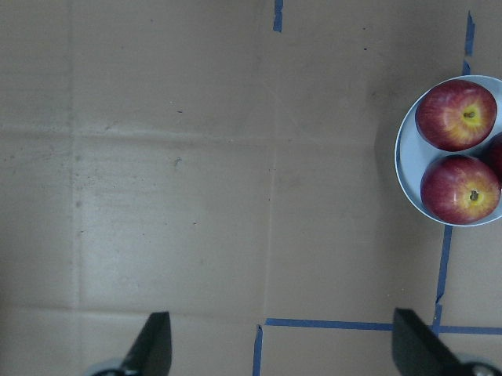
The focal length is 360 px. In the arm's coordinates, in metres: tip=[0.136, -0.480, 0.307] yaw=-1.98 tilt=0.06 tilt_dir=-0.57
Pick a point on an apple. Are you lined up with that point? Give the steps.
Apple: pixel (456, 113)
Going straight down, the gripper lands at: (260, 219)
Error right in the picture ~ 0.207 m
Error up in the picture ~ 0.118 m
Picture right, in the arm's axes = (cos(yaw), sin(yaw)) = (cos(-1.98), sin(-1.98)) = (-0.398, -0.917)
Picture up, in the arm's axes = (-sin(yaw), cos(yaw)) = (0.917, -0.398)
Move = error right * picture right + error up * picture up = 0.207 * (-0.398, -0.917) + 0.118 * (0.917, -0.398) = (0.026, -0.237) m
Goal = tip + move = (0.136, -0.480) + (0.026, -0.237) = (0.162, -0.717) m
Distance to move = sqrt(0.026**2 + (-0.237)**2) = 0.238 m
Lined up (within 0.02 m)? 0.238 >= 0.02, so no
